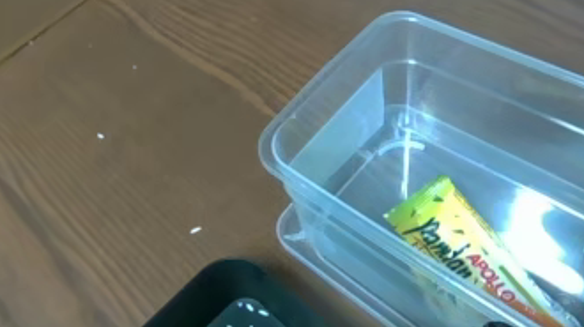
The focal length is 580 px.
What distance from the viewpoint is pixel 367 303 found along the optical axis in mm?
352

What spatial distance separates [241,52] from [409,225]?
0.224 m

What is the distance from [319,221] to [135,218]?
0.520ft

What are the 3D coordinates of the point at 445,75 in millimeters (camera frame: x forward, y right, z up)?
(364, 91, 54)

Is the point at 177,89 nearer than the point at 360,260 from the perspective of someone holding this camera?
No

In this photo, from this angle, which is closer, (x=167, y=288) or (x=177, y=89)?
(x=167, y=288)

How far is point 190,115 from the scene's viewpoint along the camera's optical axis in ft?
1.529

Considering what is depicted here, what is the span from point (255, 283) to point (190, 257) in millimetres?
58

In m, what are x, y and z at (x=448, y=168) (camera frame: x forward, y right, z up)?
(0.399, 0.102, -0.003)

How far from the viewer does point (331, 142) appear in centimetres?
36.4

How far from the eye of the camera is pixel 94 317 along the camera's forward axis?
0.374m

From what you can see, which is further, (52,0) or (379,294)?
(52,0)

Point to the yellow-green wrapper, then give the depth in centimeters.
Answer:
(450, 246), 35.2 centimeters

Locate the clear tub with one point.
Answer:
(351, 101)

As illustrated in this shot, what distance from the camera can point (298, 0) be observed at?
1.736ft

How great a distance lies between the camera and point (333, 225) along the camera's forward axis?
31.2cm

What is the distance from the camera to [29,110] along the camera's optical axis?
49.5 centimetres

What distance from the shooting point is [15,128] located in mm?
484

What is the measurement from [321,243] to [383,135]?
0.098m
